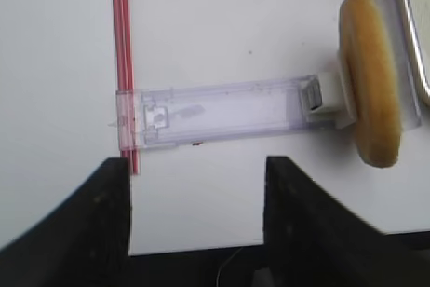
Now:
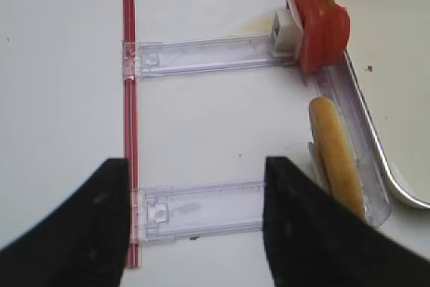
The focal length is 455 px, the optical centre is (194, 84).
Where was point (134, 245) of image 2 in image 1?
[131, 152]
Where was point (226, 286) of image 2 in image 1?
[231, 194]
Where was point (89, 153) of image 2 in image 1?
[74, 46]
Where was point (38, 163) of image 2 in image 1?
[15, 58]
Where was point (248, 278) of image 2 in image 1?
[254, 186]
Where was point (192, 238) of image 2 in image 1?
[194, 143]
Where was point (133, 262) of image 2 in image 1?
[131, 169]
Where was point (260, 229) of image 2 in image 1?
[269, 135]
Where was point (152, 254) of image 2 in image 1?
[151, 161]
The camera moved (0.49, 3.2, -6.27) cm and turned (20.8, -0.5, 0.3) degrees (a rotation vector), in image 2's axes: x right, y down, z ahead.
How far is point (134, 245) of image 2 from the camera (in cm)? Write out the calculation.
In image 1: (131, 152)
Lens distortion: small
With the camera's turn undone = (131, 152) rotated by (-20.8, 0.5, -0.3) degrees = (128, 340)
Disparity in y = 340 - 245 = 95 px
Pixels from centre = 340 - 84 = 256 px
Depth = (focal length * move down - pixels from centre * move ahead) / disparity = (455 * 3.2 - 256 * (-6.27)) / 95 = (1456 - (-1605.12)) / 95 = 3061.12 / 95 = 32.2 cm
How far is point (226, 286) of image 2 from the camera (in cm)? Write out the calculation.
In image 1: (231, 194)
Lens distortion: small
With the camera's turn undone = (231, 194) rotated by (-20.8, 0.5, -0.3) degrees = (243, 395)
Disparity in y = 395 - 286 = 109 px
Pixels from centre = 395 - 84 = 311 px
Depth = (focal length * move down - pixels from centre * move ahead) / disparity = (455 * 3.2 - 311 * (-6.27)) / 109 = (1456 - (-1949.97)) / 109 = 3405.97 / 109 = 31.2 cm
